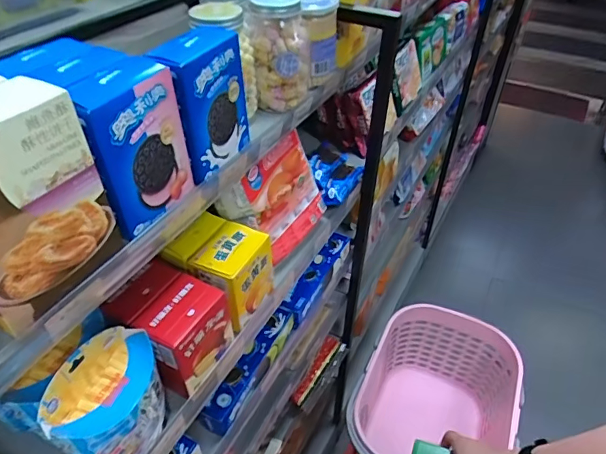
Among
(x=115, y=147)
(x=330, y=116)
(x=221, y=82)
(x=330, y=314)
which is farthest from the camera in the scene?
(x=330, y=314)

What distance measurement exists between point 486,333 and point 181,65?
3.151 ft

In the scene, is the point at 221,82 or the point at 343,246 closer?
the point at 221,82

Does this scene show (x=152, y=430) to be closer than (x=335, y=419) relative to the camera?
Yes

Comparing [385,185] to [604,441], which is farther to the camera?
[385,185]

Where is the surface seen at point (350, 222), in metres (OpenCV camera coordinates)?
(0.102, -0.009, 0.986)

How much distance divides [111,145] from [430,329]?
0.951m

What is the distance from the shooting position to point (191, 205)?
49.3cm

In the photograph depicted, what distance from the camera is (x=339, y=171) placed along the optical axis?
2.620 feet

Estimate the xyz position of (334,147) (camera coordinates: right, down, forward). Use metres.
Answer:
(0.058, -0.146, 0.849)

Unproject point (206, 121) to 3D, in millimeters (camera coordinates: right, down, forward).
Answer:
(-97, -106, 464)

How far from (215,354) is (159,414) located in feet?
0.296

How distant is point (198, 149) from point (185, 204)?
0.196 feet

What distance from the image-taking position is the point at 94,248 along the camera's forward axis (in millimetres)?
387

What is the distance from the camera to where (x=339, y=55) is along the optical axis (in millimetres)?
709

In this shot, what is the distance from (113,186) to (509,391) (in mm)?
1001

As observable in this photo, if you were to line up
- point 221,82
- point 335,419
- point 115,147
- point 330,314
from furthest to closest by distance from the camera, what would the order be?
point 335,419 > point 330,314 > point 221,82 > point 115,147

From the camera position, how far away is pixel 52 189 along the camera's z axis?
33.4 cm

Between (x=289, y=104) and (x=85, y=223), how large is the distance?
1.108 ft

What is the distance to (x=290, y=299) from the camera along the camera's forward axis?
80.9cm

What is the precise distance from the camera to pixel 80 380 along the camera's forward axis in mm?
431

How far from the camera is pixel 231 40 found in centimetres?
46.0

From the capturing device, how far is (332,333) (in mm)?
1253
